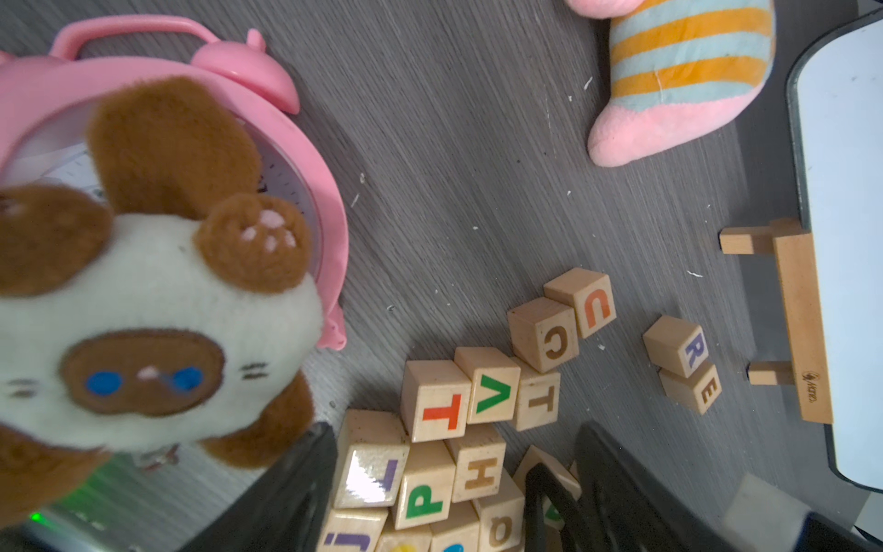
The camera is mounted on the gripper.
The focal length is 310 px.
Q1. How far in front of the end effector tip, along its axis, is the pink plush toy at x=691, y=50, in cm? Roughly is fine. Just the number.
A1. 11

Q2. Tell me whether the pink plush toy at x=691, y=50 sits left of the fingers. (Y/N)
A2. N

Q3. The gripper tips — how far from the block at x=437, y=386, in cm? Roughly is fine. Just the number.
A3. 6

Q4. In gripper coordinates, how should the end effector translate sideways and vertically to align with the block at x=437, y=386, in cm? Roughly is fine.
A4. left by 1, then down by 3

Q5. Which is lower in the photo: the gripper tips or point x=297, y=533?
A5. point x=297, y=533

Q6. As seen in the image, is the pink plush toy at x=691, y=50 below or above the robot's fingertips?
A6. above

